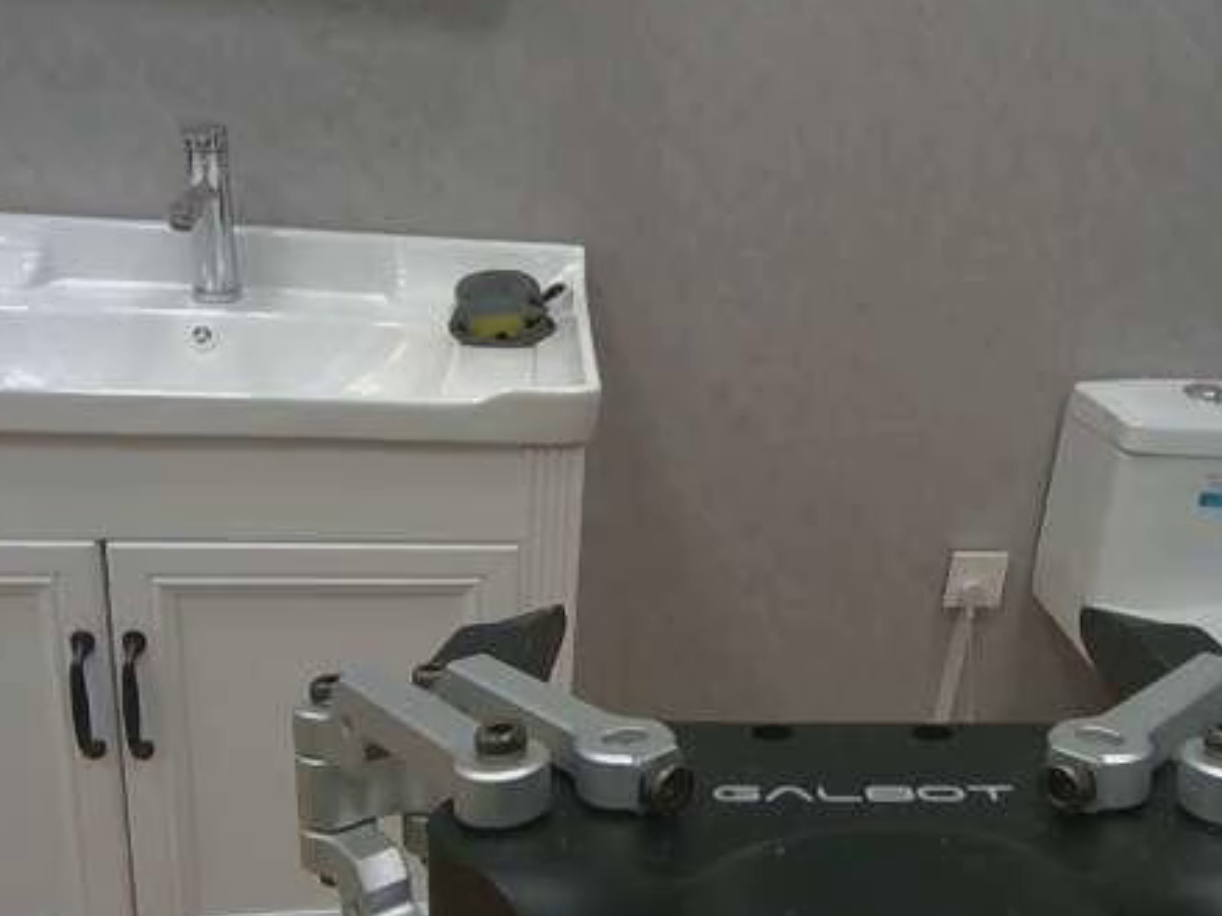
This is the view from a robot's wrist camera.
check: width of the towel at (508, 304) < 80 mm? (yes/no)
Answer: no
